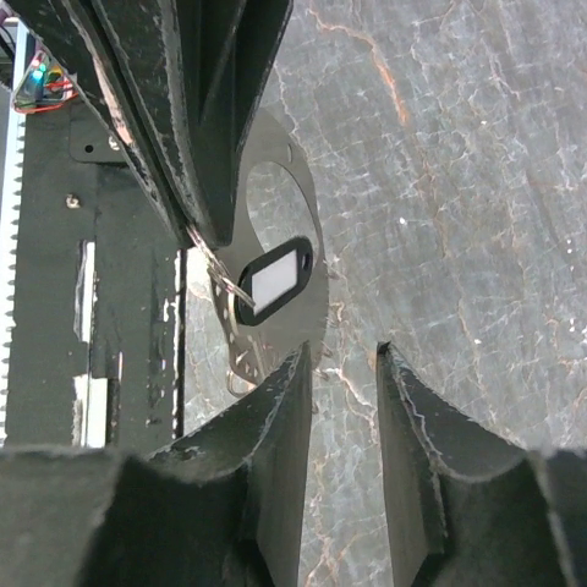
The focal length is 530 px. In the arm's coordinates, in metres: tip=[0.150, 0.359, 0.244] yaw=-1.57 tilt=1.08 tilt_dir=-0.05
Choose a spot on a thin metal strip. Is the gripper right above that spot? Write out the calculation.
Thin metal strip: pixel (15, 143)
Going straight down, the gripper lands at: (317, 380)
Offset right in the image ~ -0.223 m
Offset up in the image ~ 0.170 m
Image right, in the arm's axes = (cos(yaw), sin(yaw)) = (cos(-1.57), sin(-1.57)) = (0.001, -1.000)
Image up, in the arm's axes = (-sin(yaw), cos(yaw)) = (1.000, 0.001)
Move = offset right * image right + offset up * image up = -0.223 * (0.001, -1.000) + 0.170 * (1.000, 0.001) = (0.170, 0.223) m
New position = tip + move = (0.150, 0.359) + (0.170, 0.223) = (0.320, 0.582) m
Distance to move = sqrt(0.170**2 + 0.223**2) = 0.280 m
Lined up (within 0.02 m)? 0.280 >= 0.02, so no
